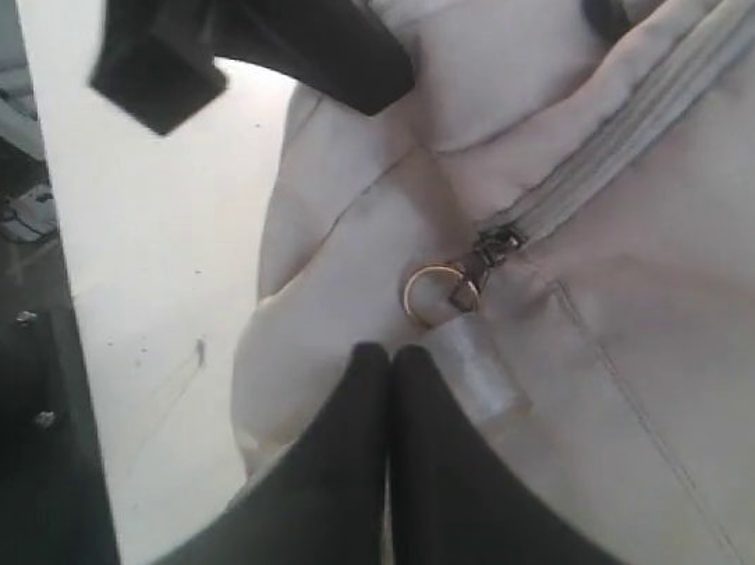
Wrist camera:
### What is the distance between the camera and the zipper at (605, 163)?
About 22.6 centimeters

### Please state the horizontal and vertical adjustment that aligns the gripper's axis with the zipper at (605, 163).
Right: 7.2 centimeters / up: 0.8 centimeters

